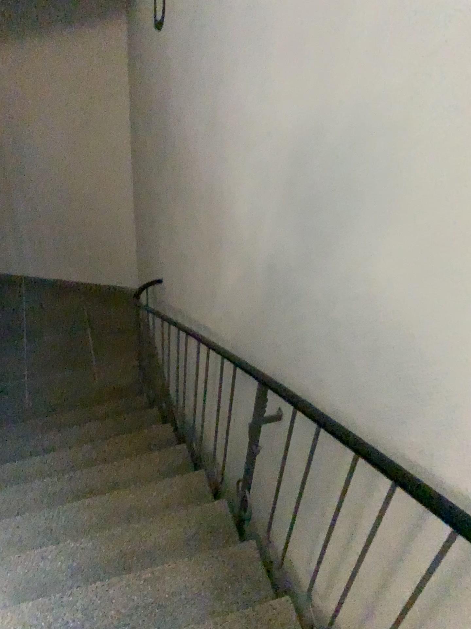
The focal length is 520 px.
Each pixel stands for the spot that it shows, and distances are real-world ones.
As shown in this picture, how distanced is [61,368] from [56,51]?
2.73 meters

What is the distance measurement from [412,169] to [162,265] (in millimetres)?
3157

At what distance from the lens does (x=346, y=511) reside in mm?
1596

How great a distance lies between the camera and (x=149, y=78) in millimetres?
3703

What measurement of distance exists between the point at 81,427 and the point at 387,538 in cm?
274

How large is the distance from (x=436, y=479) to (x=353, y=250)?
586mm

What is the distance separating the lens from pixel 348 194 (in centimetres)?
136

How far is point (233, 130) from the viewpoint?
214 centimetres

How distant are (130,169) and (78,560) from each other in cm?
368

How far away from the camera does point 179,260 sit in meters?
3.44

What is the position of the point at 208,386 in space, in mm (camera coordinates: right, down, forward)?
(-154, 459, 3080)

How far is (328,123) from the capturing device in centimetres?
140

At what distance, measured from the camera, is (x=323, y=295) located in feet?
5.13

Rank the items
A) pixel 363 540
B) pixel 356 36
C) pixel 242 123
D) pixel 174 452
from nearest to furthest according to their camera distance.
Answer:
pixel 356 36, pixel 363 540, pixel 242 123, pixel 174 452

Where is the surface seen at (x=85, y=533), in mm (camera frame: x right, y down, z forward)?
(-683, 1034, 2398)

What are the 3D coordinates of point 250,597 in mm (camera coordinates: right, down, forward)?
(58, 1077, 1947)

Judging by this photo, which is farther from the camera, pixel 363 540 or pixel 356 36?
pixel 363 540

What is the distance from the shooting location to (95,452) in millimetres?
3248

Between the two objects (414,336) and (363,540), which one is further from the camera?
(363,540)

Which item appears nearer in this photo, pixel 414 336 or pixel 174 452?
pixel 414 336

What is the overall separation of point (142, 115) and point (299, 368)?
10.7 feet

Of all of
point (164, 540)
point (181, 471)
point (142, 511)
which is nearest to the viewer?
point (164, 540)

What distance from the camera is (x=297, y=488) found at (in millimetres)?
1880
